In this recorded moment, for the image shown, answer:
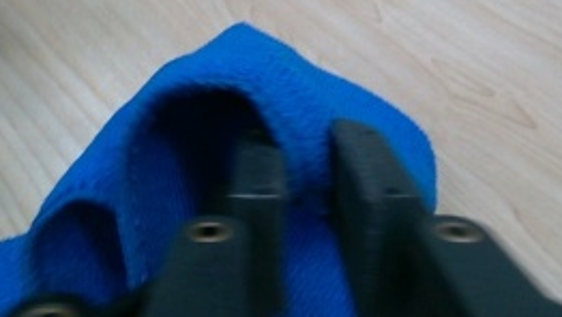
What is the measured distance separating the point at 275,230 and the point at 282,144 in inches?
0.95

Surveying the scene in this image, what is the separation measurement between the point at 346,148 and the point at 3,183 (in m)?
0.164

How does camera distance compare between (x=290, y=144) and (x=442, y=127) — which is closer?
(x=290, y=144)

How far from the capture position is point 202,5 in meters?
0.264

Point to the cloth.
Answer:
[243,76]

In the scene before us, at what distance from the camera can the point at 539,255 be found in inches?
7.68

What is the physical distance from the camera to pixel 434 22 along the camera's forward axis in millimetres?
270

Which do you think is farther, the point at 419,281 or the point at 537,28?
the point at 537,28

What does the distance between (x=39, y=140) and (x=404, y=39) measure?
19.5 centimetres

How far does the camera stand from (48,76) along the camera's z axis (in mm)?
226

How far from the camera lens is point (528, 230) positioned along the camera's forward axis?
20.1 cm

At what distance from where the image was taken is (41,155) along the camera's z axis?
0.202 metres

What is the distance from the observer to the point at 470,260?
0.213ft

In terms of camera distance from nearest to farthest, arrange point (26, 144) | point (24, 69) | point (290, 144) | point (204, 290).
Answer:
1. point (204, 290)
2. point (290, 144)
3. point (26, 144)
4. point (24, 69)

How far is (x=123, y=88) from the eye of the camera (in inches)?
8.88

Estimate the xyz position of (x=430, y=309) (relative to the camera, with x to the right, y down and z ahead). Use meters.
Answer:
(0.021, 0.021, 0.068)

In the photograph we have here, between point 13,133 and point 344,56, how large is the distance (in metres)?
0.167

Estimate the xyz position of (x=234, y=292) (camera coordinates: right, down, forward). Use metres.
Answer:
(-0.006, 0.017, 0.059)
